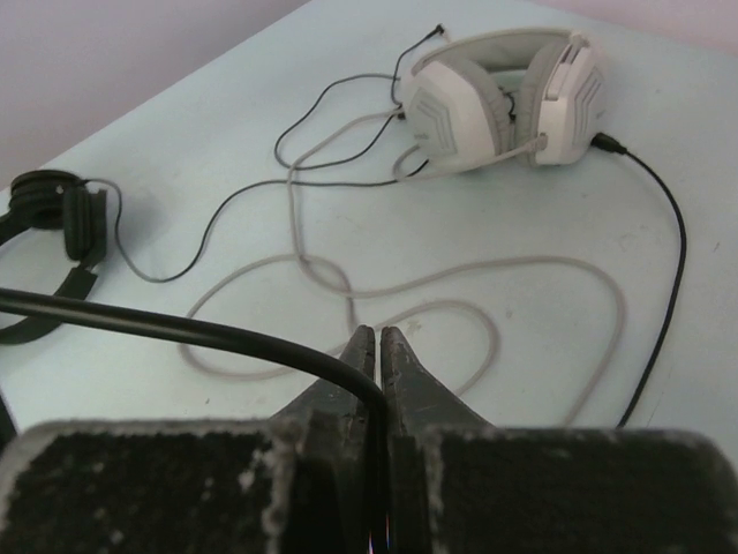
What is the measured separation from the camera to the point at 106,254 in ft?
1.598

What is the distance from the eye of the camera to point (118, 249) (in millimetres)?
488

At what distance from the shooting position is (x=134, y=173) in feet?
1.827

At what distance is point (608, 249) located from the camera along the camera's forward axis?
0.381 m

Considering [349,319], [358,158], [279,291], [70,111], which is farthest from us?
[70,111]

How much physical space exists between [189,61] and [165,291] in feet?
1.462

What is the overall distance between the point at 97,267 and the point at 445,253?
331mm

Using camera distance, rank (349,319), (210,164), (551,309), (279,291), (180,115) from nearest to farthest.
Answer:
(551,309) → (349,319) → (279,291) → (210,164) → (180,115)

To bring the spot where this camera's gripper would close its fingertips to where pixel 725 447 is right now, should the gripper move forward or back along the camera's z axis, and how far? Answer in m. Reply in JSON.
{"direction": "forward", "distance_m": 0.136}

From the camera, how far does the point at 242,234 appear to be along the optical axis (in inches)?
18.43

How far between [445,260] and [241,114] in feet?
1.080

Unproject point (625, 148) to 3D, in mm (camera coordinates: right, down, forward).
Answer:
(225, -113, 428)

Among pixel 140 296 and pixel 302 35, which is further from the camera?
pixel 302 35

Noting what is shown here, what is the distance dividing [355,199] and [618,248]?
230 millimetres

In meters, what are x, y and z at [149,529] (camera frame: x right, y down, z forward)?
(-0.014, 0.016, 0.031)

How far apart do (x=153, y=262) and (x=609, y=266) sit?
39.6cm

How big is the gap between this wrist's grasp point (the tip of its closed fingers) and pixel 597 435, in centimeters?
11.7

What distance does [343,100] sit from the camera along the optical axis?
56.3 cm

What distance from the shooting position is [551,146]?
37.7 centimetres

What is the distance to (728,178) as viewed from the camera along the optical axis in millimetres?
399

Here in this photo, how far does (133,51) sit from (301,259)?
46.1 centimetres

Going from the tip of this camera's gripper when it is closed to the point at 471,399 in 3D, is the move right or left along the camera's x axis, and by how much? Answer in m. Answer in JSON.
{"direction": "right", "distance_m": 0.066}

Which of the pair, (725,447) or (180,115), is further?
(180,115)

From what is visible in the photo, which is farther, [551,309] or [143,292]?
[143,292]

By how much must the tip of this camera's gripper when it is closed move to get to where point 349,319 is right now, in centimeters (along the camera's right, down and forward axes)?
(-1.7, 1.5, 24.0)

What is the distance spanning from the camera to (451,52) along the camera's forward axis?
0.517 m

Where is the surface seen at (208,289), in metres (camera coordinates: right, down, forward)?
(-0.140, 0.010, 0.436)
